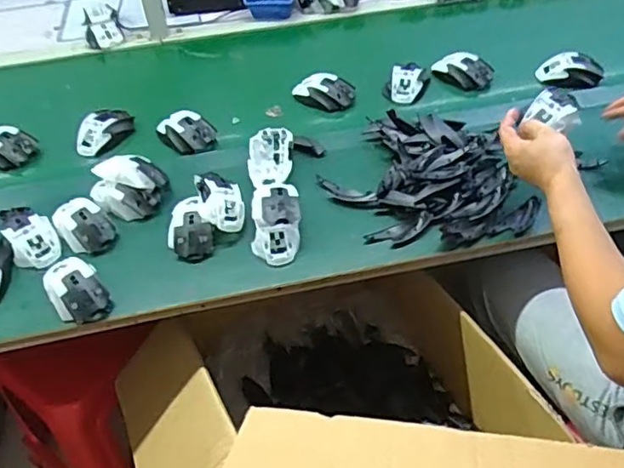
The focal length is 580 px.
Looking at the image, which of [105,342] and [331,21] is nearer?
[105,342]

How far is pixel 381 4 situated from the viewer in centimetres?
134.8

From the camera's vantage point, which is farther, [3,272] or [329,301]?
[329,301]

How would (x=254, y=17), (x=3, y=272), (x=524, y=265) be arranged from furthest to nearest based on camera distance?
(x=254, y=17) > (x=524, y=265) > (x=3, y=272)

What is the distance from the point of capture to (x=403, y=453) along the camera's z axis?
539mm

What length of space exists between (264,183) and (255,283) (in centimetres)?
18.6

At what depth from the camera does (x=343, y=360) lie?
1.056 meters

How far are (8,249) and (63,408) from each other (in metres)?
0.321

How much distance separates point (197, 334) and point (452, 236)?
462mm

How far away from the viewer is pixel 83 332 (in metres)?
0.778

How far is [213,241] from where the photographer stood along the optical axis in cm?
83.6

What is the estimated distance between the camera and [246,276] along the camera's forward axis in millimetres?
813

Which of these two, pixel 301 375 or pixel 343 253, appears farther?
pixel 301 375

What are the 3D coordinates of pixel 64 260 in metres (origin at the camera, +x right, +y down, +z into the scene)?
(-0.339, 0.037, 0.798)

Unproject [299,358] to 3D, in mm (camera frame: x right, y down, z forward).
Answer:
(-23, 225, 1052)

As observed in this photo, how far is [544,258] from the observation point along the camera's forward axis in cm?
88.4

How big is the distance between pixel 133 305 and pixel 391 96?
610mm

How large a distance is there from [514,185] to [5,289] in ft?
2.474

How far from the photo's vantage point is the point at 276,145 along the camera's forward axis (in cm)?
95.4

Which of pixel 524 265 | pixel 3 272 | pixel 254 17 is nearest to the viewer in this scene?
pixel 3 272

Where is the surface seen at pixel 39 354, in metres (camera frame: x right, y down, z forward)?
(-0.496, 0.220, 1.063)

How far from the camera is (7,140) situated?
97.6 cm

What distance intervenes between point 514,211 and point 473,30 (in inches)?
27.78
